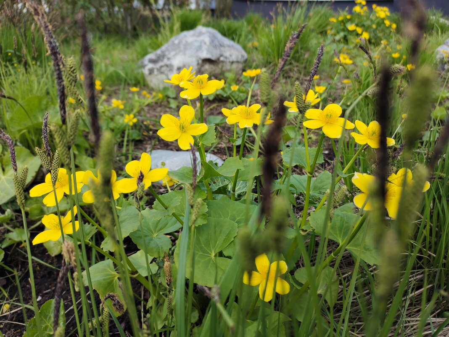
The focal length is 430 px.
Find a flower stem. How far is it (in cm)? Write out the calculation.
Location: (310, 182)
Opposite edges: (301, 228), (322, 132)
Span in the image = √((322 - 301)² + (228 - 132)²) = 98 px
True span ≈ 7.6 cm
Depth = focal length × true span / span in the image = 430 × 7.6 / 98 = 33.3 cm
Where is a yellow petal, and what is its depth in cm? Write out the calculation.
Location: (47, 236)
Opposite edges: (33, 240), (60, 232)
Span in the image = √((60 - 33)² + (240 - 232)²) = 28 px
True span ≈ 2.0 cm
Depth = focal length × true span / span in the image = 430 × 2.0 / 28 = 30.7 cm
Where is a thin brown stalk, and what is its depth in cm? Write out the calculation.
Location: (288, 52)
Opposite edges: (271, 85), (304, 23)
Span in the image = √((304 - 271)² + (85 - 23)²) = 70 px
True span ≈ 4.9 cm
Depth = focal length × true span / span in the image = 430 × 4.9 / 70 = 30.1 cm
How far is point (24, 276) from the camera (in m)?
0.47
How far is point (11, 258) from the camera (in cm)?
48.2
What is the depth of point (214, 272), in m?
0.33
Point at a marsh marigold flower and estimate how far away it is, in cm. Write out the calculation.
Location: (58, 187)
Opposite edges: (31, 197), (83, 174)
Span in the image = √((83 - 31)² + (197 - 174)²) = 57 px
True span ≈ 4.0 cm
Depth = focal length × true span / span in the image = 430 × 4.0 / 57 = 30.2 cm
